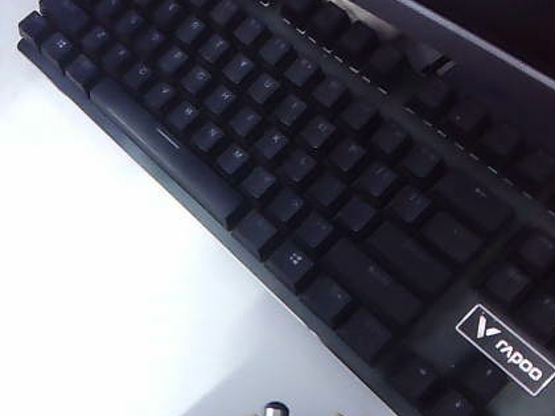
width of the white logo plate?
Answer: 1.6 cm
